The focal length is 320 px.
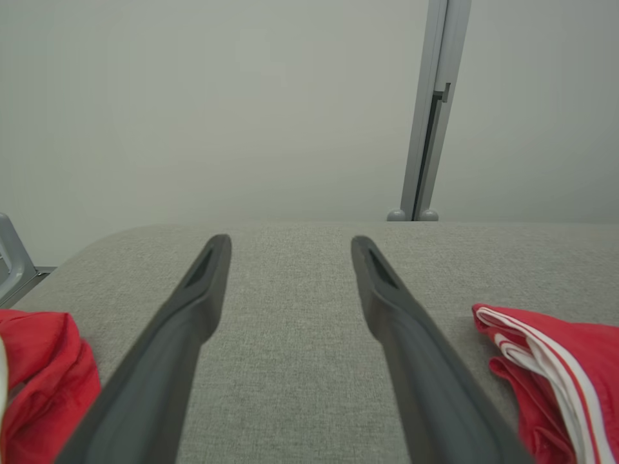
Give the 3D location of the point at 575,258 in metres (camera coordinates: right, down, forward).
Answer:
(0.278, 0.027, 0.331)

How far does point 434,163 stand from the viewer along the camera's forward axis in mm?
658

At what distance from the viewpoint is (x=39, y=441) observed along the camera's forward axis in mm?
179

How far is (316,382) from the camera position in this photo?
0.216 meters

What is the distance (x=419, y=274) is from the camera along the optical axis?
311 mm

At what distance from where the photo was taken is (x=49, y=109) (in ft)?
2.057

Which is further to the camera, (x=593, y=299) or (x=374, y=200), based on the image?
(x=374, y=200)

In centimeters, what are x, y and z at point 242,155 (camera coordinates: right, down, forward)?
(-14.3, -16.2, 66.2)

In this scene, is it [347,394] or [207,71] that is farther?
[207,71]

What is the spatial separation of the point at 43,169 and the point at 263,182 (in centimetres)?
52.0

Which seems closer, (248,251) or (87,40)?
(248,251)

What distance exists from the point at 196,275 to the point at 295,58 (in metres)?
0.577

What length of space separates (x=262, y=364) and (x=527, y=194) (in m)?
0.691

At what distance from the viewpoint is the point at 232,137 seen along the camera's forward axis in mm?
644

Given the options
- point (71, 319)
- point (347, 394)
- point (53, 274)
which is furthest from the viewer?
point (53, 274)

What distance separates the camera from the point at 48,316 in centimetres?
22.7

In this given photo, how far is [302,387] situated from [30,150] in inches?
32.87

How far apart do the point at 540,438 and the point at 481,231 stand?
0.858ft

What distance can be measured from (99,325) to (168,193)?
50.0 cm

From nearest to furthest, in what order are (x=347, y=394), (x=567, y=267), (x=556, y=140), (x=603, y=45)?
(x=347, y=394) < (x=567, y=267) < (x=603, y=45) < (x=556, y=140)

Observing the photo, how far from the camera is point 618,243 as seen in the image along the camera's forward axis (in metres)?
0.362

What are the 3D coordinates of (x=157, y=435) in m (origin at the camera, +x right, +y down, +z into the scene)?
(-0.027, 0.036, 0.055)

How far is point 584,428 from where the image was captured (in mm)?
143
